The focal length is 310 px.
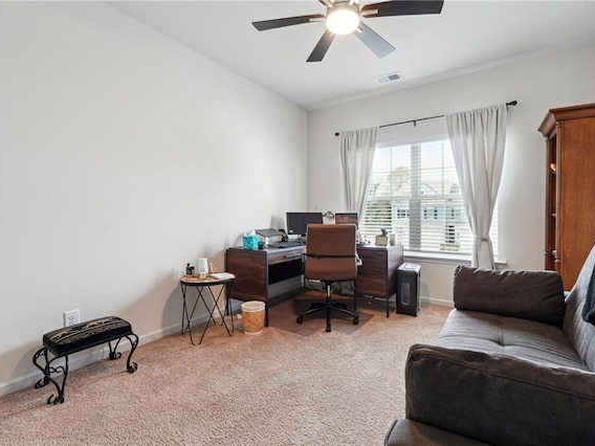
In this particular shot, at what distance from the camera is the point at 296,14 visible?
8.47 ft

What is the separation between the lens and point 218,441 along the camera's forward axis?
1.57 m

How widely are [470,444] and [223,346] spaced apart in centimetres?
234

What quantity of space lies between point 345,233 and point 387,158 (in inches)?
68.1

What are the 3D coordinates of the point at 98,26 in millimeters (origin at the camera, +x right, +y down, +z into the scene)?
(-1556, -1544, 2466)

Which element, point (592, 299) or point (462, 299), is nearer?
point (592, 299)

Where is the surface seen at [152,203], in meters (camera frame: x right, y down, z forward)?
(-1.32, -0.18, 2.84)

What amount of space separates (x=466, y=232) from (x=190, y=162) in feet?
10.7

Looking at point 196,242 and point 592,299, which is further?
point 196,242

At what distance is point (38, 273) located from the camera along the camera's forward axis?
217 centimetres

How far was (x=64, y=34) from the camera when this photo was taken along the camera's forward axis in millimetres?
2287

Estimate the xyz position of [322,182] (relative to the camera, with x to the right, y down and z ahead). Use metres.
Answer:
(0.39, -0.62, 4.76)

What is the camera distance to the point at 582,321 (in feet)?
4.84

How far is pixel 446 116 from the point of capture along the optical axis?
366 cm

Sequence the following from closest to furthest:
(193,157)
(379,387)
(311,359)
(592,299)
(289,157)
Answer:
(592,299) → (379,387) → (311,359) → (193,157) → (289,157)

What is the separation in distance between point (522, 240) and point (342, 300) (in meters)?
2.15

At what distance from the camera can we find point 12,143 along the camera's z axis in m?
2.05

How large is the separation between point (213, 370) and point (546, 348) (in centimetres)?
206

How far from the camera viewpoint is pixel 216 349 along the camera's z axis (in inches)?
104

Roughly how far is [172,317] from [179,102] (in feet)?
6.90

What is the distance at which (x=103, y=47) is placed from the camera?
2496mm

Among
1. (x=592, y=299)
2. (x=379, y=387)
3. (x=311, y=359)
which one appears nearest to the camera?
(x=592, y=299)
